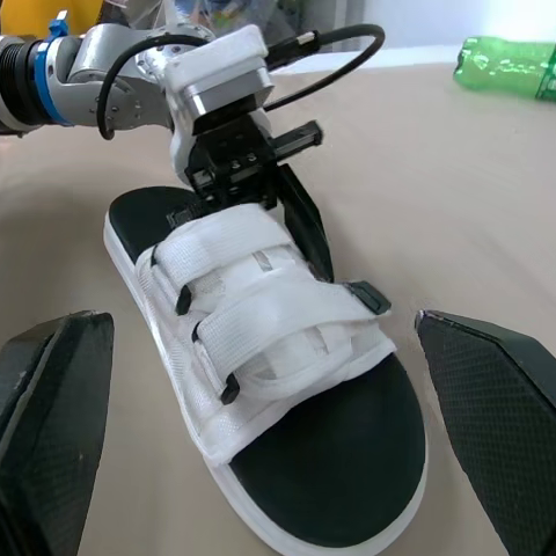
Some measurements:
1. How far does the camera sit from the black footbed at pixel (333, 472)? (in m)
0.169 meters
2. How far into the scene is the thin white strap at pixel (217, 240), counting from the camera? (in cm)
18.6 centimeters
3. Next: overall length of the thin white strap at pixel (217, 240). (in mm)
55 millimeters
